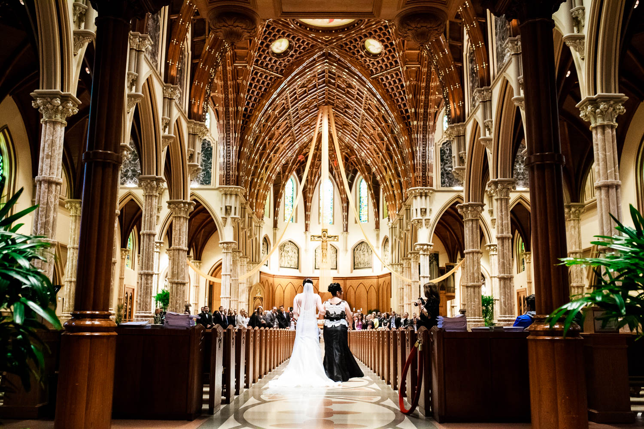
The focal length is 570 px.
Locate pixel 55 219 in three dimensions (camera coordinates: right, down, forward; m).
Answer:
(-4.21, 0.08, 8.95)

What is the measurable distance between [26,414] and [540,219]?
5.01 m

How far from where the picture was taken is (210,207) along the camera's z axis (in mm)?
23219

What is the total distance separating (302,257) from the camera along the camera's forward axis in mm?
38531

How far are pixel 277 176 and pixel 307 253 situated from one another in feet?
18.4

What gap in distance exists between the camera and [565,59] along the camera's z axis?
12.8m

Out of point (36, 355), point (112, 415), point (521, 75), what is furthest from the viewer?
point (521, 75)

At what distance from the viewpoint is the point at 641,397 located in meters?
8.10

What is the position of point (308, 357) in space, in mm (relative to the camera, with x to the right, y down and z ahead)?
(-224, 2289, 9086)

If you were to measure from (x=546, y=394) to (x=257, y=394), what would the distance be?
4382mm

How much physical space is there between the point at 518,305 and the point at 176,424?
23.7 meters

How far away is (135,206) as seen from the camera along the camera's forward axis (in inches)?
998

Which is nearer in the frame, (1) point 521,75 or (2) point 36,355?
(2) point 36,355

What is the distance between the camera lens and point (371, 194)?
36344 mm

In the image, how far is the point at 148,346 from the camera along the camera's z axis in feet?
18.6

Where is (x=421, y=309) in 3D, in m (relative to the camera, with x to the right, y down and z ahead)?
(1.21, 1.15, 6.85)

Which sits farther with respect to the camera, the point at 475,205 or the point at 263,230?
the point at 263,230

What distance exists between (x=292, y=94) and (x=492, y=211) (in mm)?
12360

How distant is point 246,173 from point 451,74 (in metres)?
11.8

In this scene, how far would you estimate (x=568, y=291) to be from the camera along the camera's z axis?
14.6 ft

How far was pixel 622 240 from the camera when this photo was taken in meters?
3.08

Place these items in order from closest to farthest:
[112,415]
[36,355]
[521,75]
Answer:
[36,355]
[112,415]
[521,75]

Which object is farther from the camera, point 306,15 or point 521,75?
point 521,75
